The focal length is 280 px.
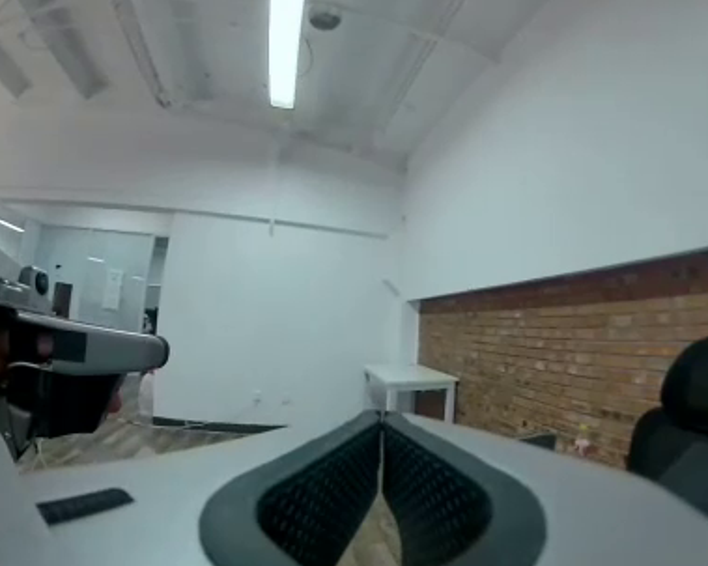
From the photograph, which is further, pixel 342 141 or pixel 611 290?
pixel 342 141

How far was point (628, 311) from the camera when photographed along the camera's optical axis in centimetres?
83.7

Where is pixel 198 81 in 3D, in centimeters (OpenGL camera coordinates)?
(-162.8, 203.5, -235.1)

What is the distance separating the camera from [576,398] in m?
1.028

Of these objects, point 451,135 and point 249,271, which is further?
point 249,271

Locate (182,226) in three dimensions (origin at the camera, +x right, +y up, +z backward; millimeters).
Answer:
(-1693, 539, -2551)

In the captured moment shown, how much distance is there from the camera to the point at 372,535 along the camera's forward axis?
1.196 metres

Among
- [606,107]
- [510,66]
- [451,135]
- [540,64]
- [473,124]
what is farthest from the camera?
[451,135]

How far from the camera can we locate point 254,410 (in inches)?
98.12

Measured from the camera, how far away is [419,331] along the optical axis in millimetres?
2747

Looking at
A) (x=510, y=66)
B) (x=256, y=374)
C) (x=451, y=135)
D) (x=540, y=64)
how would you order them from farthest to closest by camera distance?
(x=256, y=374) → (x=451, y=135) → (x=510, y=66) → (x=540, y=64)

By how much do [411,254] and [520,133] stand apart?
156.5 centimetres

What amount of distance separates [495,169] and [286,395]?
100.56 inches

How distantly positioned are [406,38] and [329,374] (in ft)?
9.620

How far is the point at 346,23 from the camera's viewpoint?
5.264 ft

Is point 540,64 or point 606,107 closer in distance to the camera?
point 606,107

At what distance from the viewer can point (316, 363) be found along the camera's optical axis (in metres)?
2.656

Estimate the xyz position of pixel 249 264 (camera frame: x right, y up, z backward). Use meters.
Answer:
(-1.006, 0.176, -2.647)

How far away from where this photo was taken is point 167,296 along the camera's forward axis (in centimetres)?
244.3

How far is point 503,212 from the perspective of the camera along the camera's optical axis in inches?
58.55

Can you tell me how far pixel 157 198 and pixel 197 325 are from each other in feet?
4.381

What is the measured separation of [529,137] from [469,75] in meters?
0.925

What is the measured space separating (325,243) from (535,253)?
200.0cm
